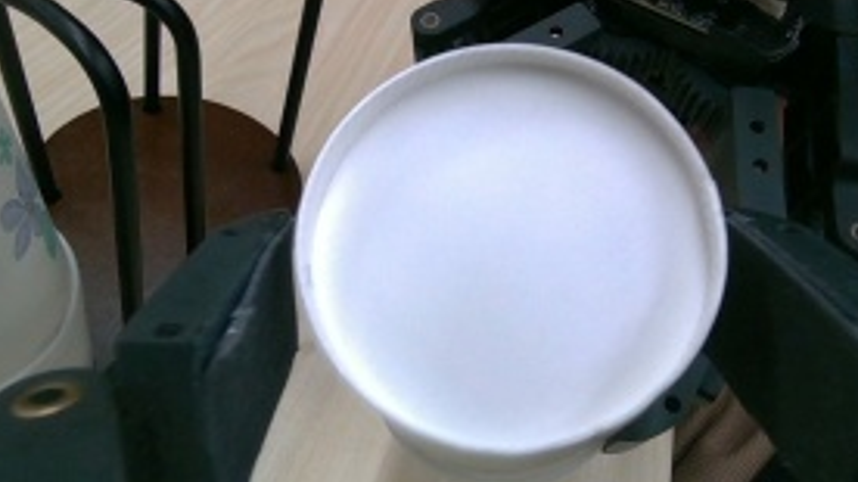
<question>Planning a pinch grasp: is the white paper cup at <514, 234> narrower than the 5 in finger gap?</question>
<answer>yes</answer>
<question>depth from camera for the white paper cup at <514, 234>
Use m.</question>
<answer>0.086</answer>
